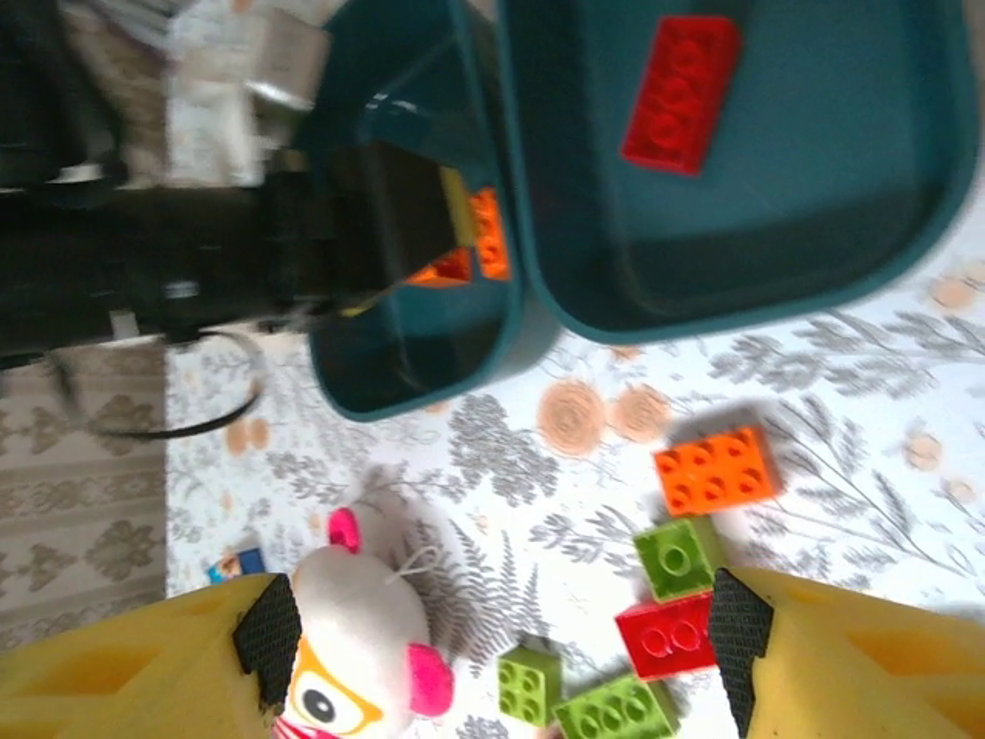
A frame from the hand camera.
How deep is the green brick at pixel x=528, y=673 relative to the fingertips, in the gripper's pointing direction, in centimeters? Approximately 15.7 cm.
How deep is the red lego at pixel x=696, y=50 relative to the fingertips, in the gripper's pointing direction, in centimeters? Approximately 22.9 cm.
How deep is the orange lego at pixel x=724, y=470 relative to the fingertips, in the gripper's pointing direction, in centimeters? Approximately 15.0 cm.
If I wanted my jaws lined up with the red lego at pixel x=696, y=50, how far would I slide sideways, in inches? Looks like 3.5 in to the right.
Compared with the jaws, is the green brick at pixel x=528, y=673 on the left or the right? Hmm, right.
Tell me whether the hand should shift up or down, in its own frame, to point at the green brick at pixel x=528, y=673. It's down.
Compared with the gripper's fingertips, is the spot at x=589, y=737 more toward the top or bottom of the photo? The spot at x=589, y=737 is closer to the bottom edge than the gripper's fingertips.
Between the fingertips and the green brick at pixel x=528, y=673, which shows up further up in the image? The fingertips are further up in the image.
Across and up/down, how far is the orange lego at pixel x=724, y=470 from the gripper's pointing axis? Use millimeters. Move 100 mm to the right and 80 mm down.
